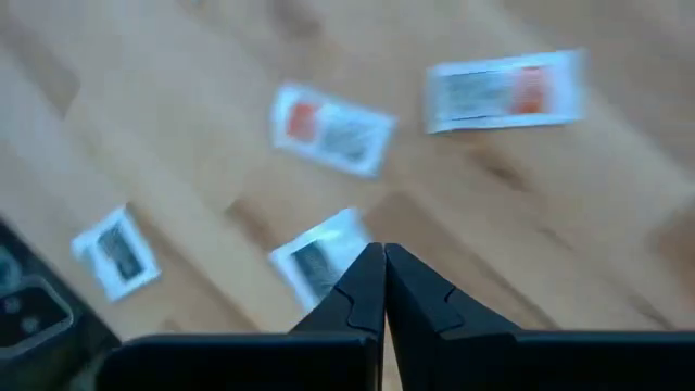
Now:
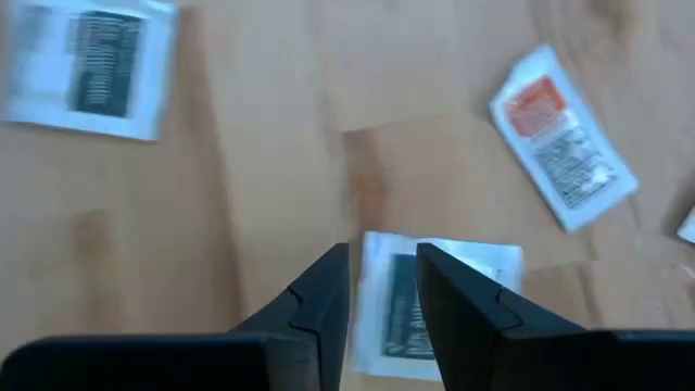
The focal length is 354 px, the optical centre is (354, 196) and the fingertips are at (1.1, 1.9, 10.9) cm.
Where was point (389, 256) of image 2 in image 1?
[291, 257]
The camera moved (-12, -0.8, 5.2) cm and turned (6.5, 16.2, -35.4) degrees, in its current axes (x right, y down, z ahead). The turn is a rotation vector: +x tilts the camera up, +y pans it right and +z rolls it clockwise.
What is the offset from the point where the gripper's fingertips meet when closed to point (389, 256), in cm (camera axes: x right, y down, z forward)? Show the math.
In image 1: (291, 257)
Lens distortion: small
With the camera's turn undone = (291, 257) rotated by (-6.5, -16.2, 35.4) degrees = (142, 219)
Parallax in x = 142 - 389 = -247 px
Pixels from centre = 142 - 354 = -212 px
Depth = (focal length × move right - pixels from centre × move ahead) / parallax = (354 × (-12) - (-212) × 5.2) / (-247) = (-4248 - (-1102.4)) / (-247) = -3145.6 / (-247) = 12.7 cm
Right of the camera = (x - centre x) × depth / focal length = (389 - 354) × 12.7 / 354 = 1.3 cm
Down from the camera = (y - centre y) × depth / focal length = (256 - 196) × 12.7 / 354 = 2.2 cm
Offset = (right, down, depth) - fingertips = (1.3, 2.2, 12.7) - (1.1, 1.9, 10.9) = (0.2, 0.3, 1.8) cm
Would the fingertips close on that exact spot? no
